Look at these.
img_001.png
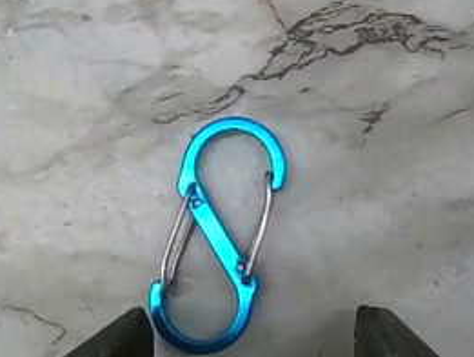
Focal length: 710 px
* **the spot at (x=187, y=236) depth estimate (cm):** 15.8
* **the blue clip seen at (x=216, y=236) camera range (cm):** 15.5
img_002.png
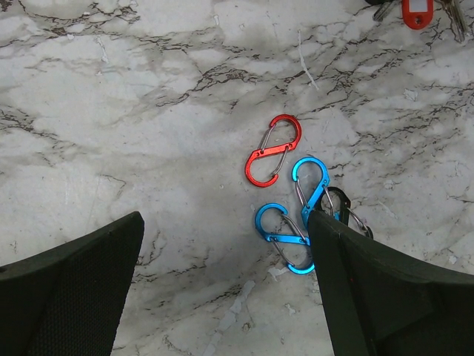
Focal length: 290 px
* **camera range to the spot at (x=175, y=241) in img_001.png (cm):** 15.9
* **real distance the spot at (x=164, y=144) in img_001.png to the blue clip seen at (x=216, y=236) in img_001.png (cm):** 2.4
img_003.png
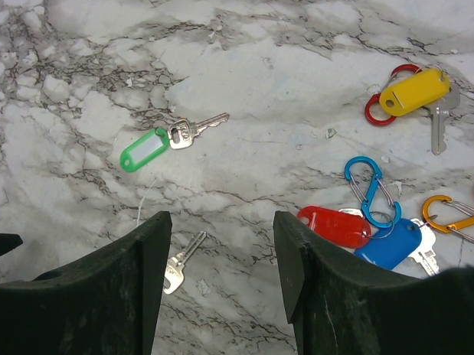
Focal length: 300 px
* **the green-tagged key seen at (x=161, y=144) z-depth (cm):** 24.9
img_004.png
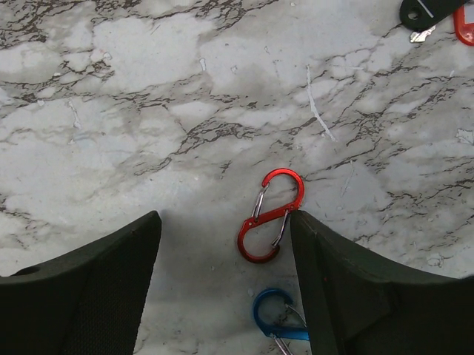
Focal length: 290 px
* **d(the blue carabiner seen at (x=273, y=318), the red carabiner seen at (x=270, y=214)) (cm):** 5.5
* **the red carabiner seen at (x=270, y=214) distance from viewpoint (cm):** 15.2
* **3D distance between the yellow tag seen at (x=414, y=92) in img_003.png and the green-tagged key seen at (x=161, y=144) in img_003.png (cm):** 19.0
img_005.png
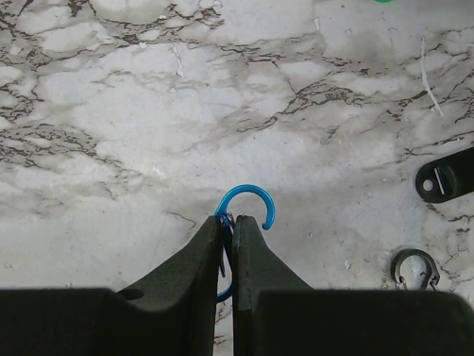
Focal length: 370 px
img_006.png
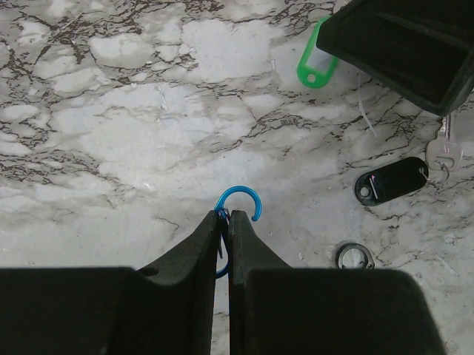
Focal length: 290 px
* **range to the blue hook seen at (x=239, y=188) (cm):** 18.1
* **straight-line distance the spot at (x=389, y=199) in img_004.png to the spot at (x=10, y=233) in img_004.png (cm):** 20.2
